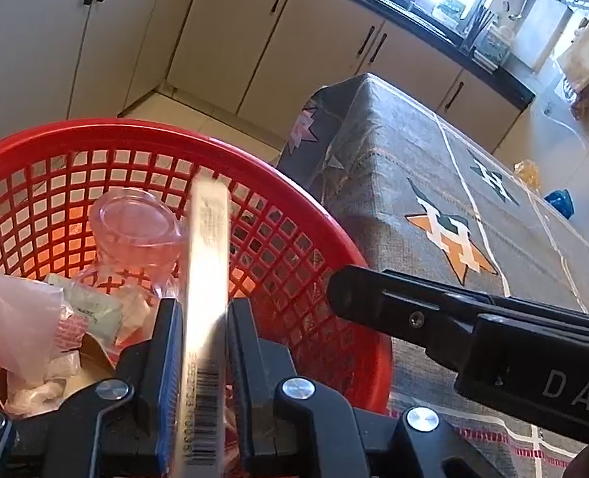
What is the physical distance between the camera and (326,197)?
38.1 centimetres

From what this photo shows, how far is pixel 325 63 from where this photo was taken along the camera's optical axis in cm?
149.9

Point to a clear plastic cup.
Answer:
[136,225]

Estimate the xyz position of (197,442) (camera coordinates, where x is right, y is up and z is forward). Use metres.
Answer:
(-0.023, -0.055, 0.096)

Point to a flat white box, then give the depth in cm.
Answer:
(205,327), 10.9 cm

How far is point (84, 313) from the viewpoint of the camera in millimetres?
209

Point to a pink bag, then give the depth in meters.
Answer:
[12,321], 0.132 meters

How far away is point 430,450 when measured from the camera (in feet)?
0.221

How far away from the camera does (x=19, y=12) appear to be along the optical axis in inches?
20.33

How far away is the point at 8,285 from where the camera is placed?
0.437 ft

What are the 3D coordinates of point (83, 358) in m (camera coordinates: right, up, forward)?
(-0.102, -0.062, 0.176)

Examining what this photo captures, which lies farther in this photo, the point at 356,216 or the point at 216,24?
the point at 216,24

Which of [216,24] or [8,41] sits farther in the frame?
[216,24]

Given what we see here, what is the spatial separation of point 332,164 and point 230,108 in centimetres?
138.8

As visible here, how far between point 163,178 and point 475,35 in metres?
2.054

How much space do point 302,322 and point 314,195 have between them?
0.221 m

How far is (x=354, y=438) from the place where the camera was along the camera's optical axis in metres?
0.071

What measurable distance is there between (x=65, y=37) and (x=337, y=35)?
1042 mm

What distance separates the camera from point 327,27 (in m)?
1.411

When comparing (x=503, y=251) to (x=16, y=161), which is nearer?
(x=16, y=161)
